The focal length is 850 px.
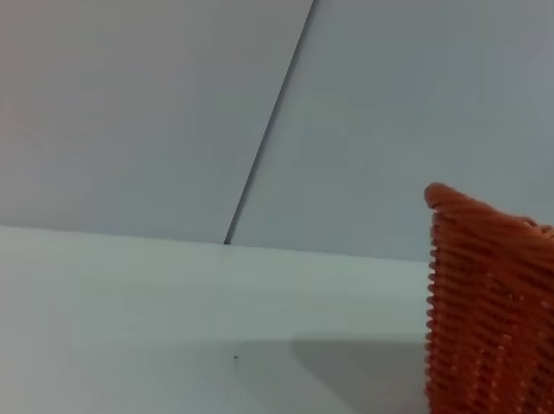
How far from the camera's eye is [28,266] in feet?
1.350

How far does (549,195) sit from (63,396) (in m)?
0.488

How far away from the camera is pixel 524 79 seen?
0.610 metres

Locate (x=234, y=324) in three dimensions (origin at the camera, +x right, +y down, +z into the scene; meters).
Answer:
(-0.022, 0.061, 0.432)

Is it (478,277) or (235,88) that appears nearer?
(478,277)

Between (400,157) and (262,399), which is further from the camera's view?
(400,157)

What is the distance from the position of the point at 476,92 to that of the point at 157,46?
0.246 m

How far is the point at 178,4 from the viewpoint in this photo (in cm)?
43.9

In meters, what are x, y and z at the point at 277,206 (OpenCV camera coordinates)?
(0.000, 0.000, 0.541)

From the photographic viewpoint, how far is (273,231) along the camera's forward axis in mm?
551

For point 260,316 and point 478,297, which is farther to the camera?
point 260,316

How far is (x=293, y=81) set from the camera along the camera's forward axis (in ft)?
1.646

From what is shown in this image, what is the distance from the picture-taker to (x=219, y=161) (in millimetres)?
498

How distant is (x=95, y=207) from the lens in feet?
1.530

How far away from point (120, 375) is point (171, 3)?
0.644 ft

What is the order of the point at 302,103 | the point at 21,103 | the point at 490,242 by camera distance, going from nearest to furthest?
1. the point at 490,242
2. the point at 21,103
3. the point at 302,103

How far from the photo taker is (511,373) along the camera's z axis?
0.339 metres

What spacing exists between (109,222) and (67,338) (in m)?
0.128

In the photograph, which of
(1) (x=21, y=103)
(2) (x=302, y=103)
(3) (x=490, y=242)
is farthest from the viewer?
(2) (x=302, y=103)

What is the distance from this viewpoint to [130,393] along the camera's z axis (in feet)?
1.097

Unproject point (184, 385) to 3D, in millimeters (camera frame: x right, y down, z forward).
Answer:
(-39, 76, 356)

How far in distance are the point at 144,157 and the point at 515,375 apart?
233 millimetres

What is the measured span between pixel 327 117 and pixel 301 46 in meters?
0.053
